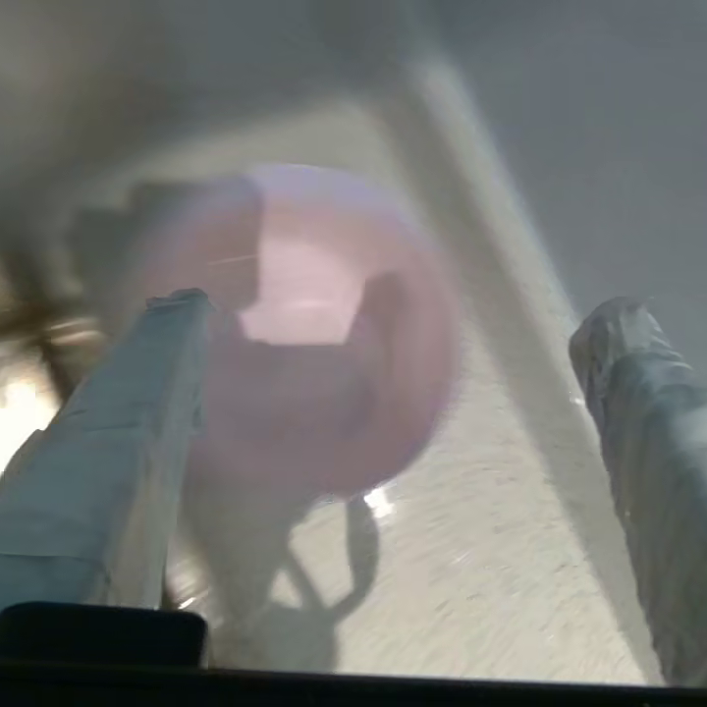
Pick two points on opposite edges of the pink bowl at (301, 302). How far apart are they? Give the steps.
Physical size ≈ 14.5 cm
Edge pixels: (267, 166), (349, 493)
Size in pixels = √((349 − 267)² + (493 − 166)²) = 337 px
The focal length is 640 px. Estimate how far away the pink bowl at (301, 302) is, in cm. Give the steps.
Distance = focal length × physical size ÷ size in pixels = 640 × 14.5 ÷ 337 = 27.5 cm
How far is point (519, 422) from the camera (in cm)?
29.2
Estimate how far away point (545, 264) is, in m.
0.27
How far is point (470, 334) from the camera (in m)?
0.29
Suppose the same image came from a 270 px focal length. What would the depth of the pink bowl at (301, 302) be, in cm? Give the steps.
Distance = focal length × physical size ÷ size in pixels = 270 × 14.5 ÷ 337 = 11.6 cm
